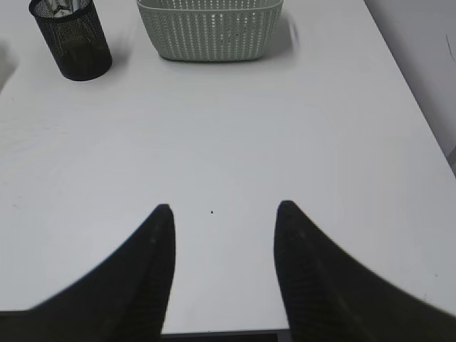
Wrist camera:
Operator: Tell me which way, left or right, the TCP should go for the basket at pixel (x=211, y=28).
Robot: left
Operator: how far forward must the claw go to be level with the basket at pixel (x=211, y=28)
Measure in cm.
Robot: 40.8 cm
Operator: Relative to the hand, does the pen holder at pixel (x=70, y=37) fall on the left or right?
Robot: left
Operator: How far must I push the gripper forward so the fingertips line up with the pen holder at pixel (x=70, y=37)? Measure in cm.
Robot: 39.5 cm
